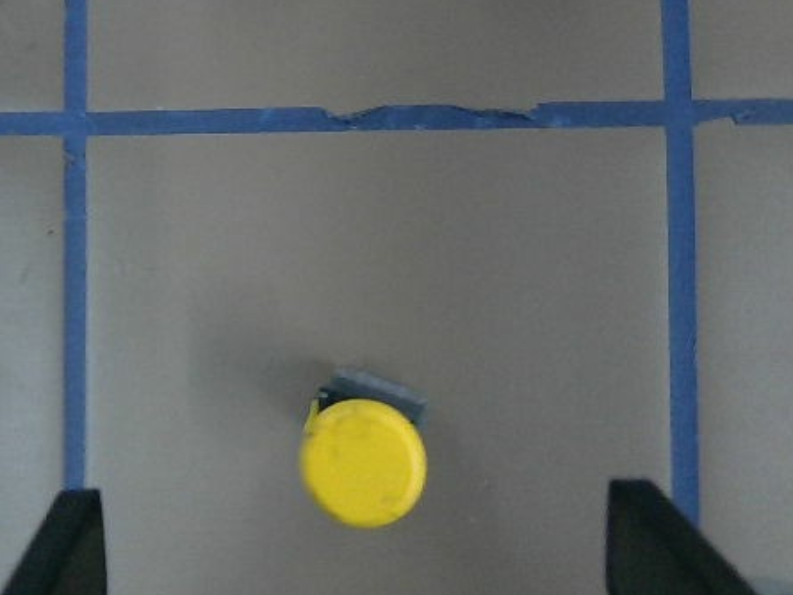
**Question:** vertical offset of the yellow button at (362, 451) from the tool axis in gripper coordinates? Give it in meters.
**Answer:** Shift 0.035 m down.

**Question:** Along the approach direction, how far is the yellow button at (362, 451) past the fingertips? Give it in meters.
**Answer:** 0.108 m forward.

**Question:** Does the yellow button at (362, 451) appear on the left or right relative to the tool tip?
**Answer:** Should be right.

